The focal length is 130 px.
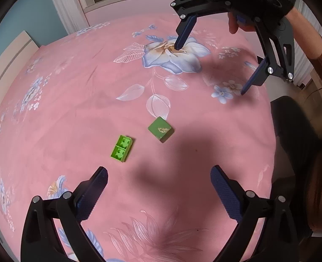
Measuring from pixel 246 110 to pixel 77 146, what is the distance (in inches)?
13.53

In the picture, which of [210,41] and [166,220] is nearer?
[166,220]

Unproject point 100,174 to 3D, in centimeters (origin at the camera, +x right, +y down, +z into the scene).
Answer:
(-4.9, 3.6, 9.4)

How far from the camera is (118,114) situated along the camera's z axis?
248 millimetres

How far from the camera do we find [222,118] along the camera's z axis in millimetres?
207

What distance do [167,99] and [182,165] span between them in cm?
12.8

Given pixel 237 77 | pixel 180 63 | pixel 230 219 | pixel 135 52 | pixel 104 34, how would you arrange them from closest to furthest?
1. pixel 230 219
2. pixel 237 77
3. pixel 180 63
4. pixel 135 52
5. pixel 104 34

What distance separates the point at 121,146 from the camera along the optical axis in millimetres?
214

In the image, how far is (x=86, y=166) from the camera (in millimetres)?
208

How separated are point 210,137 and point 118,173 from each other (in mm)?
167

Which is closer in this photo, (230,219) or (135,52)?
(230,219)

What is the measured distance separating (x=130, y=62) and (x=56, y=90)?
0.287 m

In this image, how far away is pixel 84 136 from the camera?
23.5 centimetres

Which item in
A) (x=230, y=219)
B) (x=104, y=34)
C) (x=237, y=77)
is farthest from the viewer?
(x=104, y=34)

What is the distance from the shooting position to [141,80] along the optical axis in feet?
0.902

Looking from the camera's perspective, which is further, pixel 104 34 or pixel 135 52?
pixel 104 34

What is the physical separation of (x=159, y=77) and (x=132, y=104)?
0.088 meters

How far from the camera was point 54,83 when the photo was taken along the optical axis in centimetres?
34.5

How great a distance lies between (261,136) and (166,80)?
223mm

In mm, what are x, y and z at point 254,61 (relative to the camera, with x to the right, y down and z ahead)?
(291, -216, 277)

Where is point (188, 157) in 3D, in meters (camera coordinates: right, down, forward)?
(0.044, 0.043, 0.200)

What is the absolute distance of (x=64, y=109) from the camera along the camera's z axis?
0.276 metres

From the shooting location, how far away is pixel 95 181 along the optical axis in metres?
0.084
